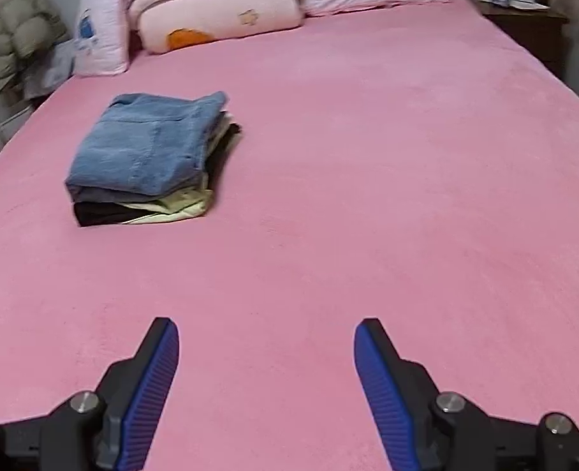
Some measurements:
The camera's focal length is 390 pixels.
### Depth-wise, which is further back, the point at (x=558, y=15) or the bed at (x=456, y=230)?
The point at (x=558, y=15).

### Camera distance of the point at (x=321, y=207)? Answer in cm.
Approximately 55.6 centimetres.

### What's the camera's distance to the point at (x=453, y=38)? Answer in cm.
Approximately 101.0 centimetres.

